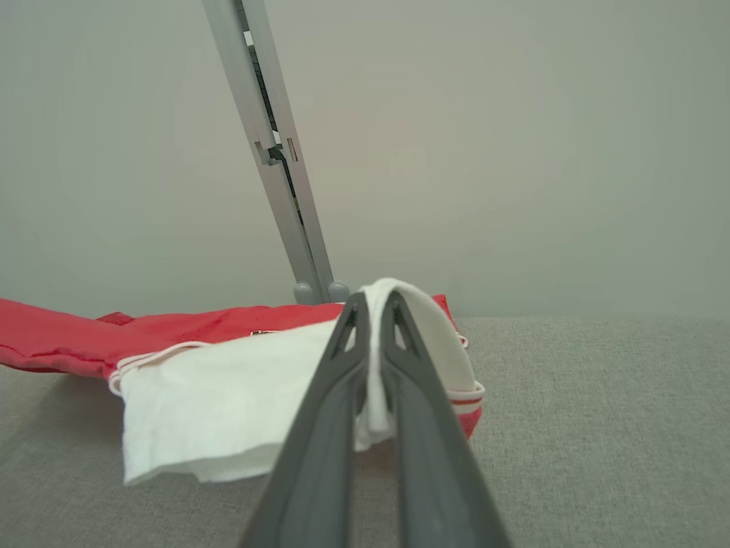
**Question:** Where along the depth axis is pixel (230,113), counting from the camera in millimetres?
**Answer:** It's about 556 millimeters away.

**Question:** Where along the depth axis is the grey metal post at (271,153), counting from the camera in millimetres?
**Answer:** It's about 583 millimeters away.

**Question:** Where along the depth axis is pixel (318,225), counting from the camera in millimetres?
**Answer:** It's about 629 millimeters away.

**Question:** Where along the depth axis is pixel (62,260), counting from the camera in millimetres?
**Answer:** It's about 795 millimeters away.

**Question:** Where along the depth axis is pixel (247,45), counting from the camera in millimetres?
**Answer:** It's about 509 millimeters away.

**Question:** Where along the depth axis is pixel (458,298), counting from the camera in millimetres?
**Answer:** It's about 652 millimeters away.

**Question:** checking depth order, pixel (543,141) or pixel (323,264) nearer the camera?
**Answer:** Pixel (543,141) is closer.

